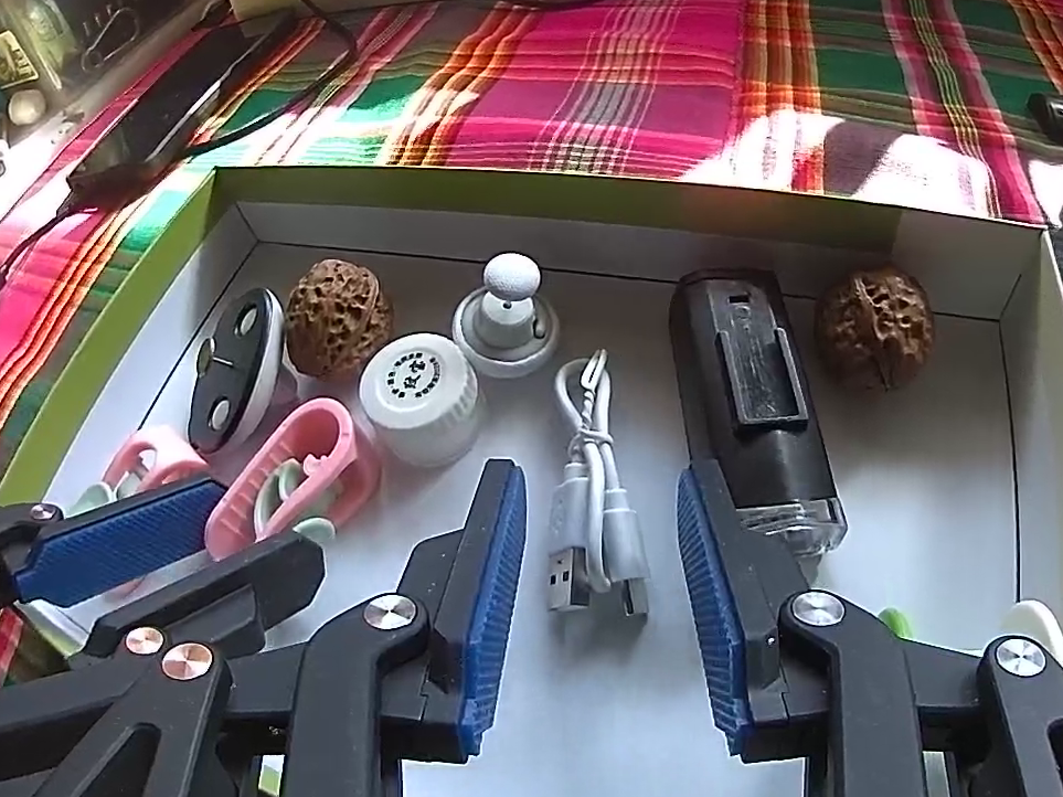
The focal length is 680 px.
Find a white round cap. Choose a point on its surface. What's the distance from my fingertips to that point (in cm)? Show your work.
Where the fingertips would meet: at (600, 498), depth ≈ 12.9 cm
White round cap: at (418, 396), depth ≈ 14.6 cm
Forward = object depth - fingertip depth = 14.6 - 12.9 = 1.7 cm
Right of the fingertips ≈ -4.0 cm
Down from the fingertips ≈ -1.8 cm
Straight-line distance = √(forward² + right² + down²) = √(1.7² + (-4.0)² + (-1.8)²) = 4.7 cm
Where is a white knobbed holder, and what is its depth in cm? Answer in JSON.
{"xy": [507, 317], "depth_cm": 15.6}
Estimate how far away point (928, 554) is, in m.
0.126
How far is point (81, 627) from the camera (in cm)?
12.6
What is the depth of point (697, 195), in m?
0.157
